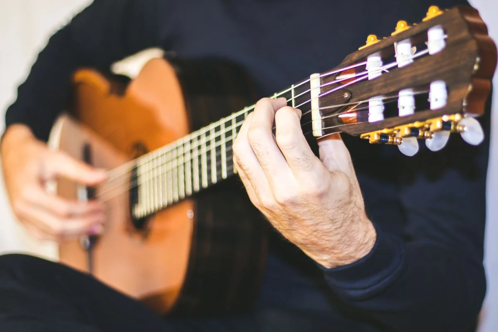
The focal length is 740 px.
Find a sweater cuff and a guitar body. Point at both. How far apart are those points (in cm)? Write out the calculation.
Sweater cuff: at (368, 269), depth: about 81.7 cm
Guitar body: at (186, 229), depth: about 103.3 cm
Difference in the image plane: about 22.1 cm
Depth difference = 103.3 - 81.7 = 21.6 cm
Total distance = sqrt(difference in the image plane^2 + depth difference^2) = sqrt(22.1^2 + 21.6^2) = 30.9 cm
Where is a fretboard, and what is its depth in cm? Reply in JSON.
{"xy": [196, 159], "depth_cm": 96.9}
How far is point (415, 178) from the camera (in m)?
0.94
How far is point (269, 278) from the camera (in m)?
1.13
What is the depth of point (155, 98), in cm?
110.7
